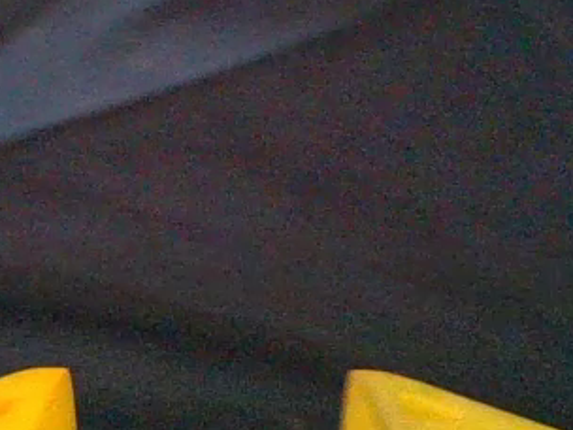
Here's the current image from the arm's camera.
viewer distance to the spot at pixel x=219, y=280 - 20.1 cm.
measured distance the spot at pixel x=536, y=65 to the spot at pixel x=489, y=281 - 5.4 cm.
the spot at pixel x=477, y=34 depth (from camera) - 17.7 cm.
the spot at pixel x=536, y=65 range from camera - 17.7 cm.
